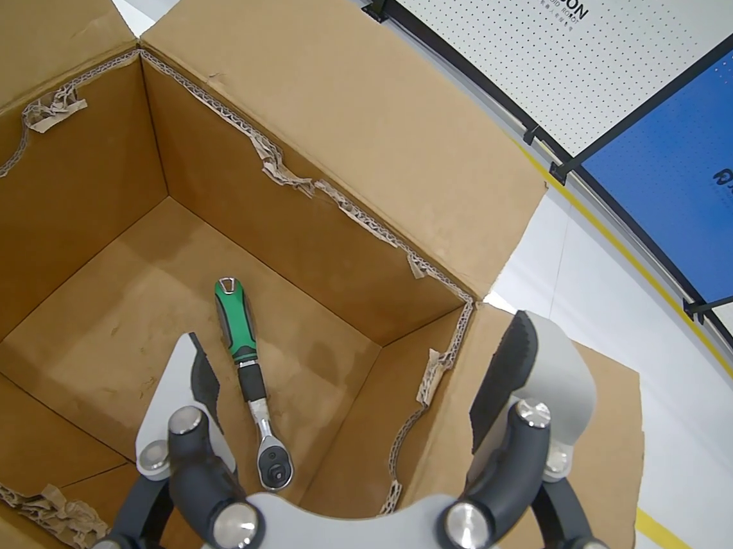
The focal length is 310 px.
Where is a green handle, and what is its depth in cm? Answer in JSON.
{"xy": [230, 298], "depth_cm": 28.8}
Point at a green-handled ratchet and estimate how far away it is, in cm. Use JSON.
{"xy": [276, 470], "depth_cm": 25.9}
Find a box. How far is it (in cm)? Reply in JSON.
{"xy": [256, 143], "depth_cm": 20.9}
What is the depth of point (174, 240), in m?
0.308
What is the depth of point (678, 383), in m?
1.759
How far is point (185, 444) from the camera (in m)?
0.078
